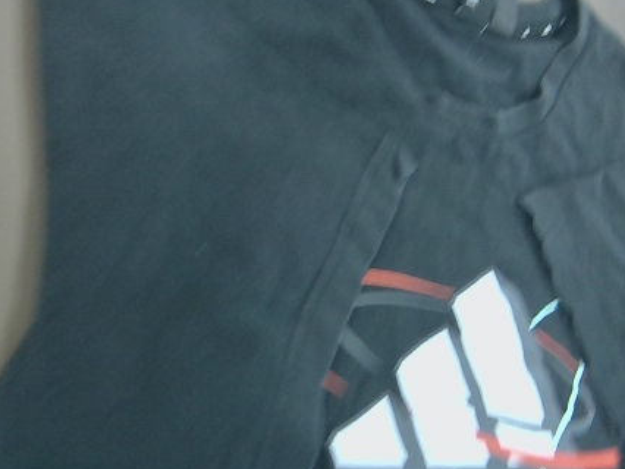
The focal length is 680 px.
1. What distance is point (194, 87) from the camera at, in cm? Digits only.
29.4
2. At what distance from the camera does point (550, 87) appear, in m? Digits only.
0.426
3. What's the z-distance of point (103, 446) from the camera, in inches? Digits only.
9.4
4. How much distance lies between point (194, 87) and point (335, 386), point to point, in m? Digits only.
0.146
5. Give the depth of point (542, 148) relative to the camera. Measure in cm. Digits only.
41.1
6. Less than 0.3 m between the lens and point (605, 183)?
no
